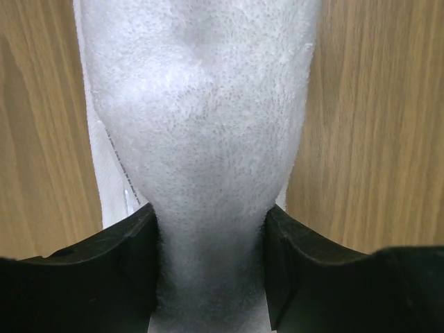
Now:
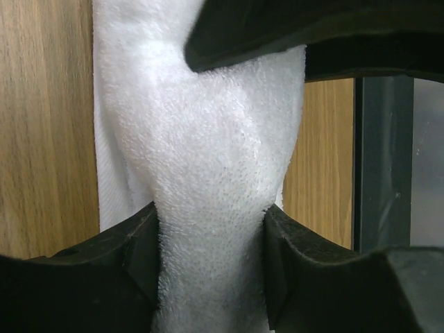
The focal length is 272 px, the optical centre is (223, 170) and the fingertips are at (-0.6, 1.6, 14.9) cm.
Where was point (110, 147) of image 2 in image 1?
[105, 140]
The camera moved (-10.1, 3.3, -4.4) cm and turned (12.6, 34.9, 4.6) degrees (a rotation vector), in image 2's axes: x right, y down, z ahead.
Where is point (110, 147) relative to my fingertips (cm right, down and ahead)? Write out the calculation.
Match in image 1: (105, 140)
Lens distortion: small
Without the rotation = (105, 140) rotated by (-12.6, -34.9, -4.6) degrees = (-222, 230)
Shift in x = -222 - 110 = -332 px
Pixels from centre = -222 - 223 = -445 px
Depth = (focal length * move right - pixels from centre * move ahead) / shift = (272 * (-10.1) - (-445) * (-4.4)) / (-332) = (-2747.2 - 1958) / (-332) = -4705.2 / (-332) = 14.2 cm
Right of the camera = (x - centre x) * depth / focal length = (110 - 223) * 14.2 / 272 = -5.9 cm
Down from the camera = (y - centre y) * depth / focal length = (147 - 170) * 14.2 / 272 = -1.2 cm
Offset = (right, down, depth) - fingertips = (-5.9, -1.2, 14.2) - (-0.6, 1.6, 14.9) = (-5.3, -2.8, -0.7) cm
Between the fingers? no
